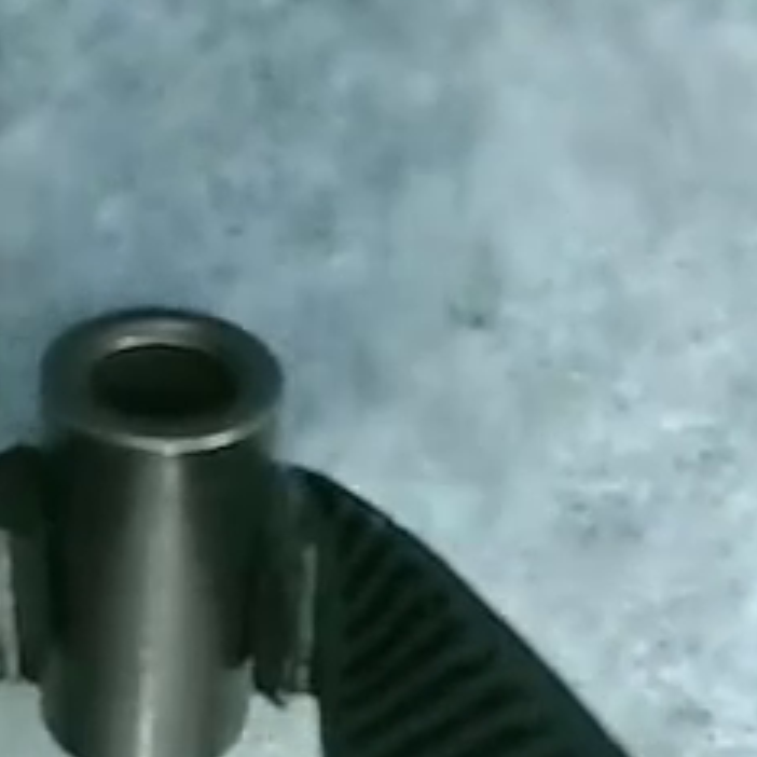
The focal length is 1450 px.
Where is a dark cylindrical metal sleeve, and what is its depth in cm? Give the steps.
Position in the image: (179, 509)
Opposite edges: (46, 546), (263, 546)
Span in pixels = 263 - 46 = 217 px
Physical span ≈ 1.7 cm
Distance from the camera = focal length × physical span / span in pixels = 1450 × 1.7 / 217 = 11.4 cm
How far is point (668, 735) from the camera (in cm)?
13.9
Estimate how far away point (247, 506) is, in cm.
11.1
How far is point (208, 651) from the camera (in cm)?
11.6
